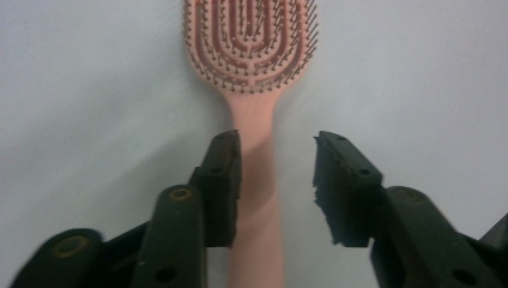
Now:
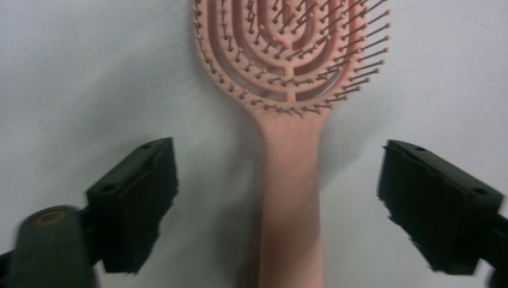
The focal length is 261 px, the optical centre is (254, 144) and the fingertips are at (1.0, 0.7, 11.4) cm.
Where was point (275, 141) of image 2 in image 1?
[238, 114]
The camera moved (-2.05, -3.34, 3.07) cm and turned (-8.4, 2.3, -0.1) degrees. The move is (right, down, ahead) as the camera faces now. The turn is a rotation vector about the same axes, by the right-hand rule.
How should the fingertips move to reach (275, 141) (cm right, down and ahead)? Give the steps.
Match in image 1: (238, 114)
Lens distortion: small
With the camera's turn undone = (238, 114) rotated by (8.4, -2.3, 0.1) degrees = (227, 74)
Disparity in y = 74 − 141 = -67 px
Pixels from centre = 74 − 144 = -70 px
Depth = (focal length × move down − pixels from centre × move ahead) / disparity = (261 × (-3.34) − (-70) × 3.07) / (-67) = (-871.74 − (-214.9)) / (-67) = -656.84 / (-67) = 9.8 cm
Right of the camera = (x − centre x) × depth / focal length = (275 − 254) × 9.8 / 261 = 0.8 cm
Down from the camera = (y − centre y) × depth / focal length = (141 − 144) × 9.8 / 261 = -0.1 cm
Offset = (right, down, depth) − fingertips = (0.8, -0.1, 9.8) − (1.0, 0.7, 11.4) = (-0.2, -0.8, -1.6) cm
Between the fingers? maybe
